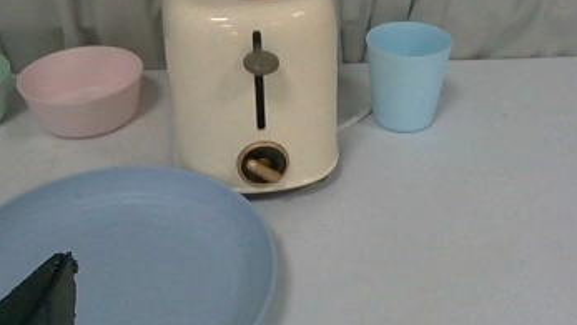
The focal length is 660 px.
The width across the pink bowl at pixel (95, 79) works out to 0.111 m.
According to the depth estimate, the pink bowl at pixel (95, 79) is 0.684 m from the camera.
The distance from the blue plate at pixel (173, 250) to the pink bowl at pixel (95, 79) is 0.267 m.
